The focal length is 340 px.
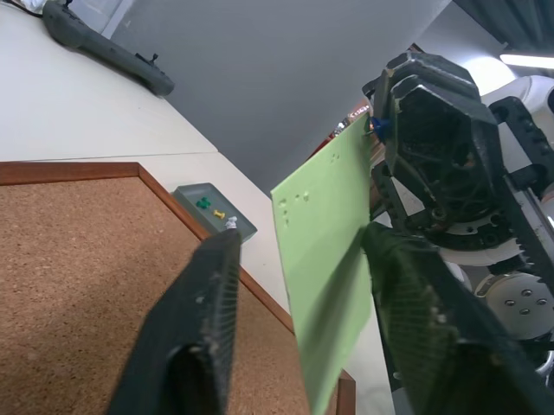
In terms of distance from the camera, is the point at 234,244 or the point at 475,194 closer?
the point at 234,244

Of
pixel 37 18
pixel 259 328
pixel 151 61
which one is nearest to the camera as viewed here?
pixel 259 328

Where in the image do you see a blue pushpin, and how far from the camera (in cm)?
[377,126], 10.7 cm

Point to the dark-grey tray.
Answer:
(216, 211)

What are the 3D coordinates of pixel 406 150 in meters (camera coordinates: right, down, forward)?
(0.040, -0.018, 0.105)

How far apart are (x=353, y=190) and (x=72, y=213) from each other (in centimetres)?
19.0

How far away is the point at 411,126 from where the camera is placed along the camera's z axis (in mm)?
100

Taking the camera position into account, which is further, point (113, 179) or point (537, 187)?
point (113, 179)

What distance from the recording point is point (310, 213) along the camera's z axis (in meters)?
0.092

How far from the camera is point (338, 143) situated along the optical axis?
0.347 ft

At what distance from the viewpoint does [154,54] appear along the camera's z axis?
0.704 m

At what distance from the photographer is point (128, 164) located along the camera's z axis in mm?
319

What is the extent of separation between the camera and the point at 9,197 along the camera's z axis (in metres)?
0.191

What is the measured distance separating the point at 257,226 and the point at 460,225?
0.384 meters

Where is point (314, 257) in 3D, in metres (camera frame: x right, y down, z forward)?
(0.010, 0.013, 0.094)

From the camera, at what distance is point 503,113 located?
114mm

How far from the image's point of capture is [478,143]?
0.099 meters

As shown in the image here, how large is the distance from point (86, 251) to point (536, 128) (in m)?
0.224
